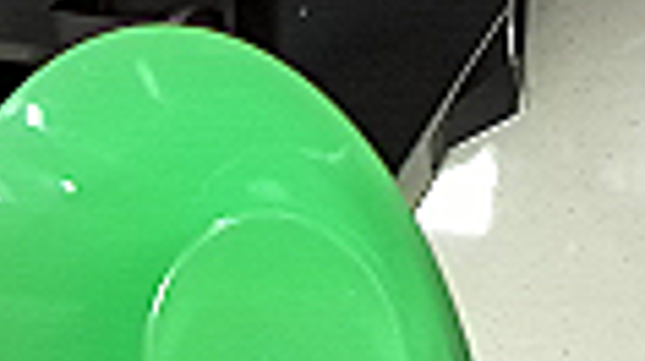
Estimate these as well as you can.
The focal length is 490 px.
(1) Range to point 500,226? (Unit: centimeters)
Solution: 69.6 cm
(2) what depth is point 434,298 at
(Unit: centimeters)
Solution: 11.5 cm
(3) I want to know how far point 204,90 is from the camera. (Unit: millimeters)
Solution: 158 mm
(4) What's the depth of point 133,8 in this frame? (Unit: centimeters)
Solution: 52.8 cm
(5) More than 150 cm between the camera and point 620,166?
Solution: no
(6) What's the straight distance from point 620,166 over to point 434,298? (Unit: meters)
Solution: 0.636 m
